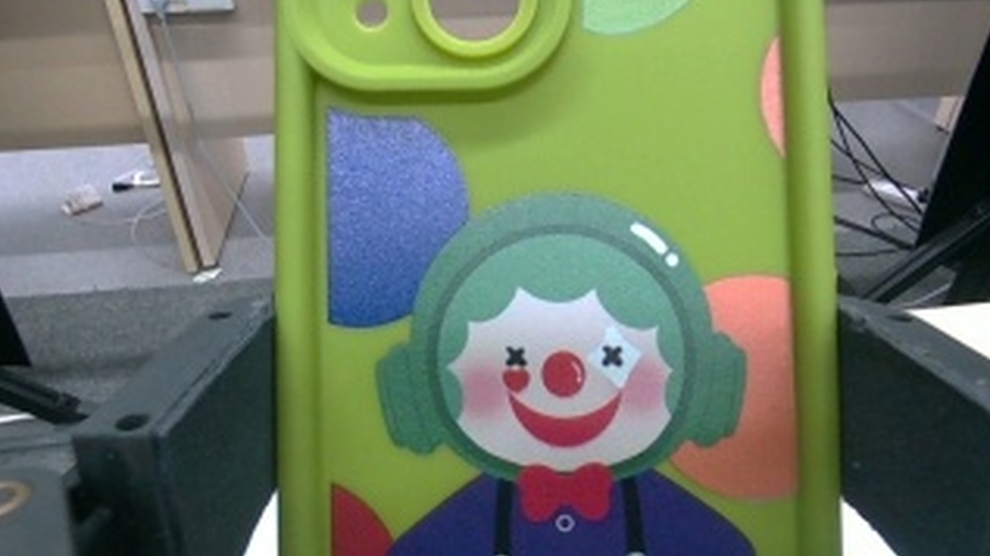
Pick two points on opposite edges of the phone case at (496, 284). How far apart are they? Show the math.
Actual size: about 6.6 cm
Edge pixels: (276, 284), (832, 284)
Size in pixels = 832 - 276 = 556 px
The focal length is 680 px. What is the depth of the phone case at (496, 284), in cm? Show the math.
Distance = focal length * actual size / size in pixels = 680 * 6.6 / 556 = 8.1 cm
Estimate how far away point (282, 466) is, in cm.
8.0
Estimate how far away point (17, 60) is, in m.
1.33
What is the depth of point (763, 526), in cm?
8.2
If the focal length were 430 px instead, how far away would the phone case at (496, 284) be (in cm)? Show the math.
Distance = focal length * actual size / size in pixels = 430 * 6.6 / 556 = 5.1 cm
